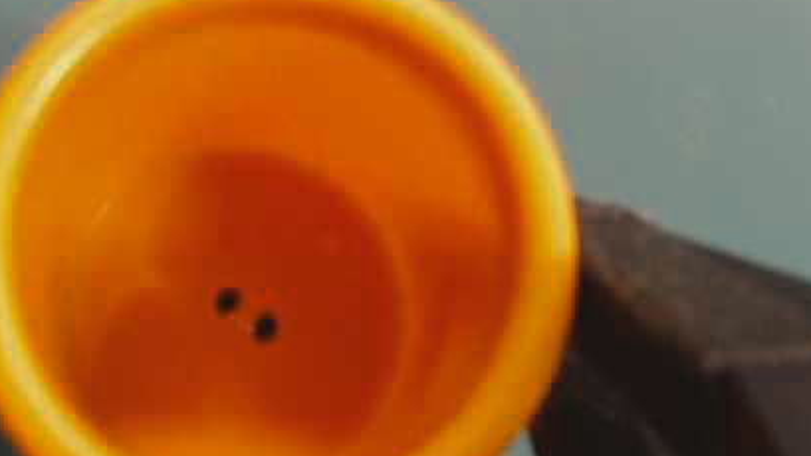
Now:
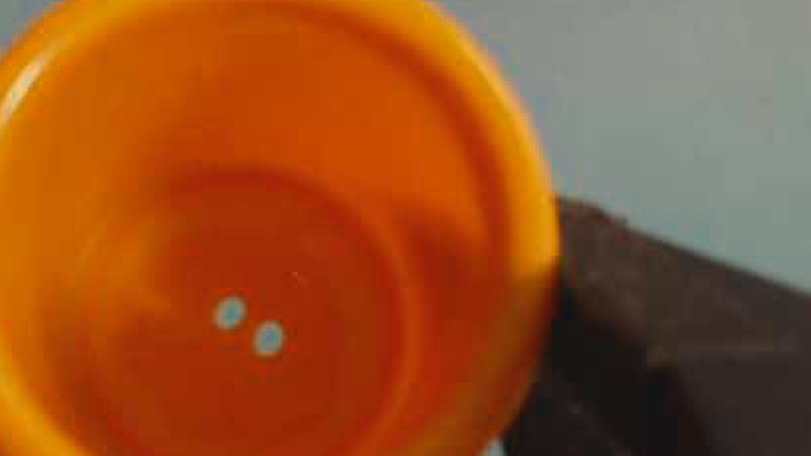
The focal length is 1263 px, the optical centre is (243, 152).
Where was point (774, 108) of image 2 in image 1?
out of view
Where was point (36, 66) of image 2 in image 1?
moved
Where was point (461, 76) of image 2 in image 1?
moved
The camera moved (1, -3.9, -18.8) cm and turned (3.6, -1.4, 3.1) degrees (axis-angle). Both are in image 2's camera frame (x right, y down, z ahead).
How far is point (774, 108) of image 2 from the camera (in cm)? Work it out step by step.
Same point in image 1: out of view, so can't triangulate
Depth by eye ≈ 40.1 cm
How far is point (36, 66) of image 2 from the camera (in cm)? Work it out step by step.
Same point in image 1: it moved, so can't triangulate
Depth by eye ≈ 12.3 cm
